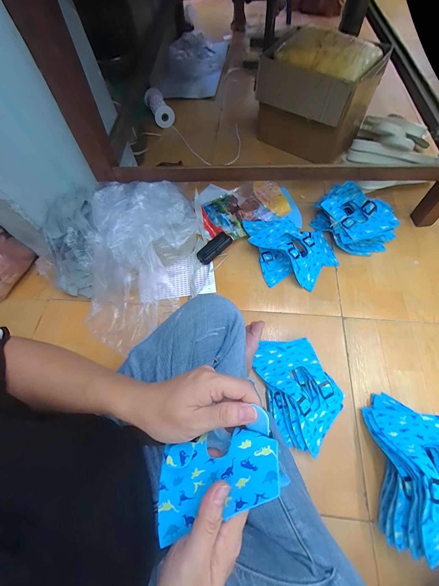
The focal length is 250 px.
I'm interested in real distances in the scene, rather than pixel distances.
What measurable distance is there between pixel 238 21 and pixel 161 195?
153.7 centimetres

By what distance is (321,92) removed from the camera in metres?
0.73

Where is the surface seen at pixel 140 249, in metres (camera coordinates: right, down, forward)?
(-0.194, -0.106, 0.603)

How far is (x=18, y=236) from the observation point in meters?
0.68

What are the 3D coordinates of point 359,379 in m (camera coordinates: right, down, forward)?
(0.318, 0.196, 0.562)

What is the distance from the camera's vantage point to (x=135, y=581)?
0.937 feet

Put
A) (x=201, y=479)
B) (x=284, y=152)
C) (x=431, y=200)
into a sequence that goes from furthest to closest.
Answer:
(x=284, y=152) → (x=431, y=200) → (x=201, y=479)

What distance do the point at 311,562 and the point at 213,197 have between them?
87.3 centimetres

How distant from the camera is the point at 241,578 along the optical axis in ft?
1.03

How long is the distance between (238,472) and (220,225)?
26.14 inches

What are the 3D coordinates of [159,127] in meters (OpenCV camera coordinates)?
(-0.257, -0.703, 1.053)

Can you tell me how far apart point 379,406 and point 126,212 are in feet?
2.37

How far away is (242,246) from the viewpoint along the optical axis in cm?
73.4

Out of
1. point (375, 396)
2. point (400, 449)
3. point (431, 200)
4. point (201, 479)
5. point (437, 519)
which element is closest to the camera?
point (201, 479)

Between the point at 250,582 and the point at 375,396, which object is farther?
the point at 375,396

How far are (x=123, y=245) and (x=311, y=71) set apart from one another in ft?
2.43

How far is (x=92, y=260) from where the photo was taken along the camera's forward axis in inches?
25.58

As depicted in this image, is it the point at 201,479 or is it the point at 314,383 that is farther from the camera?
the point at 314,383

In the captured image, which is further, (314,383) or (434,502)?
(314,383)

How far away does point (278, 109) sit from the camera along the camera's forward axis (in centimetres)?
84.5

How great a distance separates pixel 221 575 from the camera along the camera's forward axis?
7.55 inches

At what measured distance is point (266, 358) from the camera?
57.2 centimetres

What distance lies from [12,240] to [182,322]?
61.1 cm
